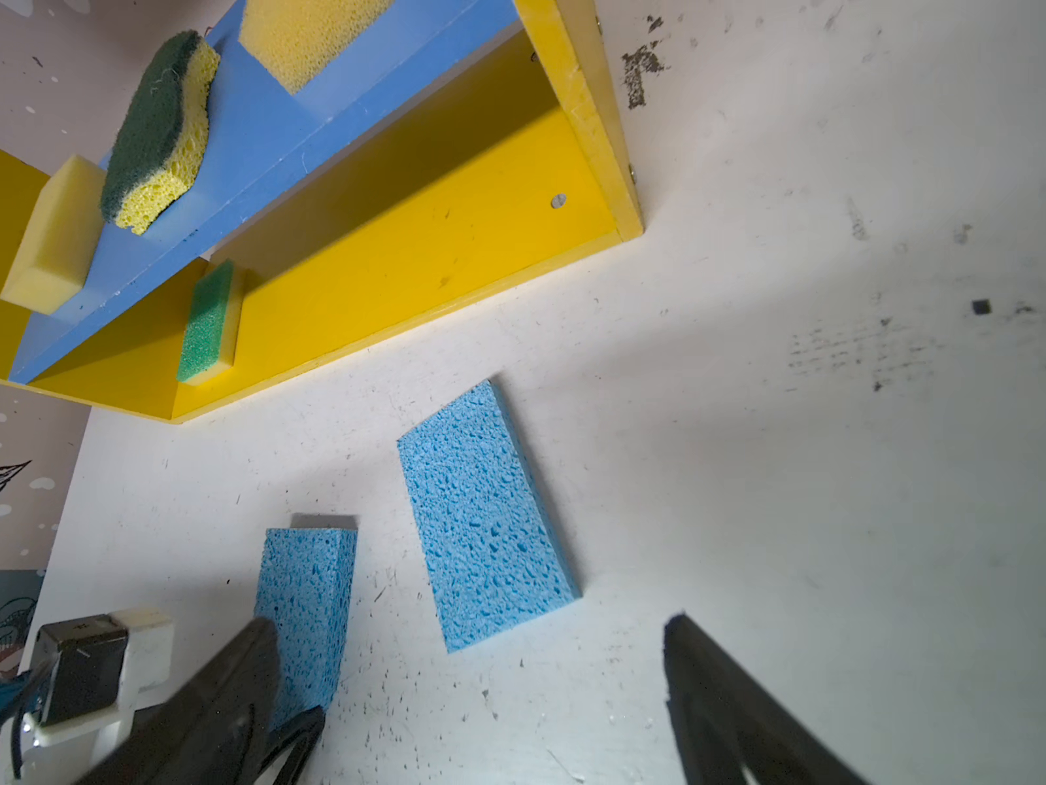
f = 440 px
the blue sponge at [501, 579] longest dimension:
11.8 cm
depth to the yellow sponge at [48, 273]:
30.9 cm
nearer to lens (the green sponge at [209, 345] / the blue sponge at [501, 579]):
The blue sponge
